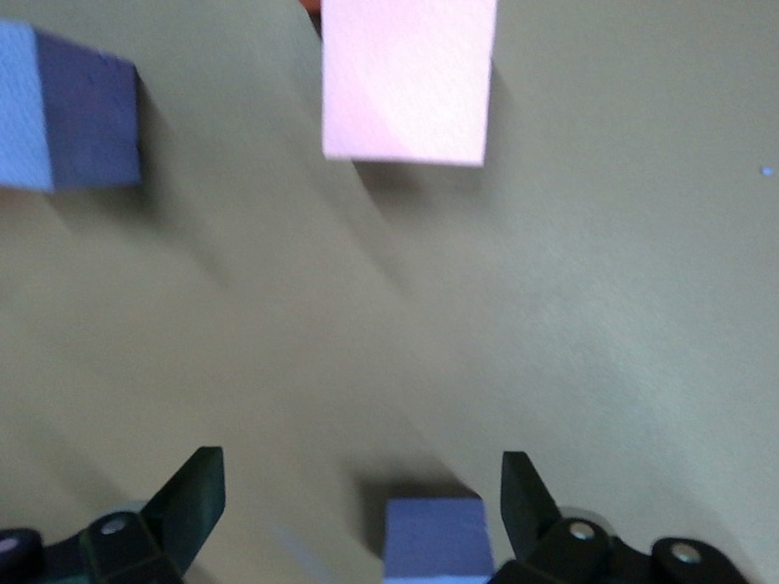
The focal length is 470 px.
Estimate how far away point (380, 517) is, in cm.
30.2
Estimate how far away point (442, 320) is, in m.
0.259
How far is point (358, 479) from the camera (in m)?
0.294
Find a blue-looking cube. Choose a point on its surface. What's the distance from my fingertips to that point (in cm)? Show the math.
Where the fingertips would meet: at (363, 475), depth: about 16.4 cm
Blue-looking cube: at (68, 108), depth: about 19.3 cm
Ahead = object depth - fingertip depth = 19.3 - 16.4 = 2.9 cm
Right of the fingertips: about -12.4 cm
Down from the fingertips: about -14.0 cm
Straight-line distance = sqrt(ahead^2 + right^2 + down^2) = sqrt(2.9^2 + (-12.4)^2 + (-14.0)^2) = 18.9 cm
